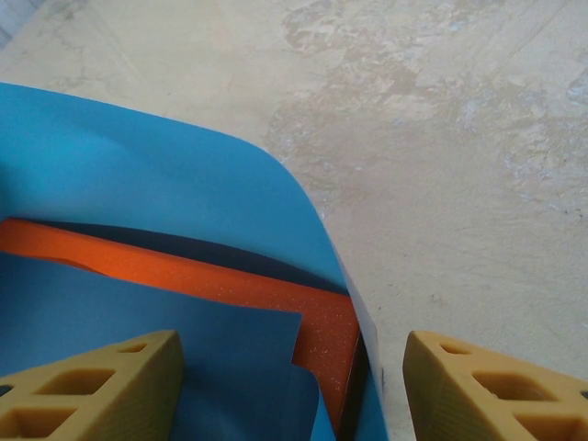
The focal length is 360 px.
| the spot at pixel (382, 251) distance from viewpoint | 249 mm |
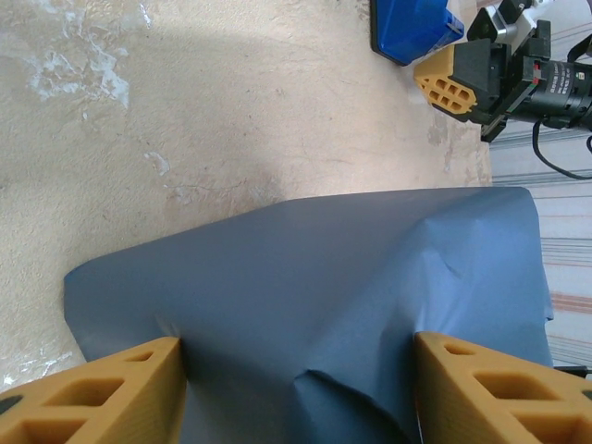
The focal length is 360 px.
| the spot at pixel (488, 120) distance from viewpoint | 346 mm |
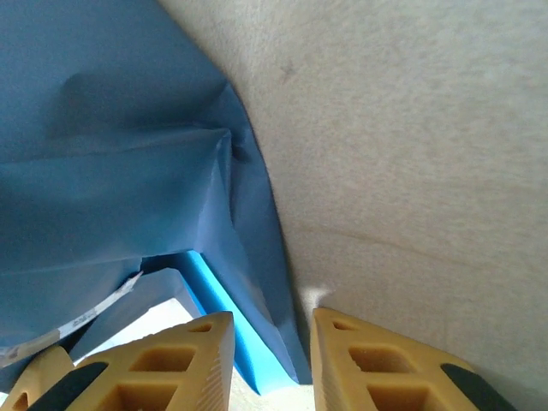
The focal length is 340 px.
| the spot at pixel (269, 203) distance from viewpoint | 84 mm |
